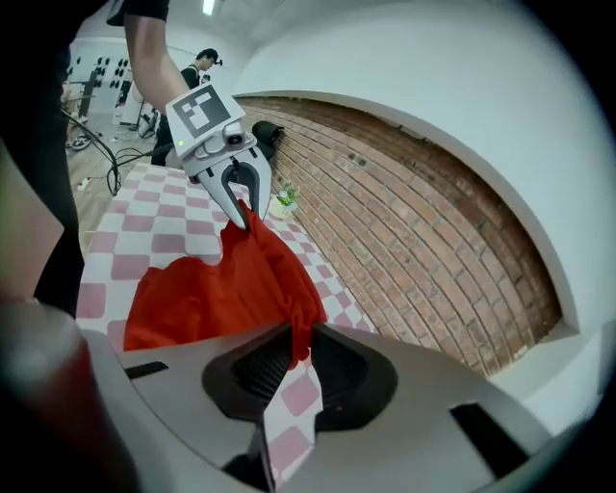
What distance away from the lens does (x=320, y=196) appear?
728 millimetres

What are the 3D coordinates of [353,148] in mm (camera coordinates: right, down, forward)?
(237, -496, 599)

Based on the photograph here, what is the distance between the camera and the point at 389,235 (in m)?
0.521

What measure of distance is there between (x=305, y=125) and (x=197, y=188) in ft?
2.619

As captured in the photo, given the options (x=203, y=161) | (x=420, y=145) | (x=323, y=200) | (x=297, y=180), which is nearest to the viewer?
(x=203, y=161)

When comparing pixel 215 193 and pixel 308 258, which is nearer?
pixel 215 193

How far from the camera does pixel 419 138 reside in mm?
408

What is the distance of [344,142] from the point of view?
0.630 m

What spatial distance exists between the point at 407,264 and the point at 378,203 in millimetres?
266

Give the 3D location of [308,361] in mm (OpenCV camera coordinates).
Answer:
(9, 259, 294)

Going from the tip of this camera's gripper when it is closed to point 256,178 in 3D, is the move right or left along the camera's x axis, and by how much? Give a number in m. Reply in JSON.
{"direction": "left", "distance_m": 0.061}

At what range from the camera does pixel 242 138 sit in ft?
0.475

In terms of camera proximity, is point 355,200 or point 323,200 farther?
point 323,200

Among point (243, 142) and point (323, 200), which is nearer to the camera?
point (243, 142)

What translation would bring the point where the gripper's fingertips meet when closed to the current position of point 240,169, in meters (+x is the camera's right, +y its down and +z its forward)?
(-0.088, -0.173, 0.082)

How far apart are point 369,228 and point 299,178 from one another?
52.2cm

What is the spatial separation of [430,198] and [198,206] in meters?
0.820

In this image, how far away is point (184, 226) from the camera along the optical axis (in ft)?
1.106

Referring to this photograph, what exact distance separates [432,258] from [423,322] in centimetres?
23.9

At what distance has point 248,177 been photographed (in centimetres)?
20.1

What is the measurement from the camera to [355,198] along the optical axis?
0.609 metres

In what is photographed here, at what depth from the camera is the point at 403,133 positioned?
1.455 ft

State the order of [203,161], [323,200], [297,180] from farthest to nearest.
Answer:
[297,180] > [323,200] > [203,161]

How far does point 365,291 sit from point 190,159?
0.664 m

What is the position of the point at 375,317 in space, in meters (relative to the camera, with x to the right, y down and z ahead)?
(0.299, 0.277, 0.546)

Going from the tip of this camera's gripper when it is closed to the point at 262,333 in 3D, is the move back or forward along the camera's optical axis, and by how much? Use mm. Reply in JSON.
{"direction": "back", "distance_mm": 20}

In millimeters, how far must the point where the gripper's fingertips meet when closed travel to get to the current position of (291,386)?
254
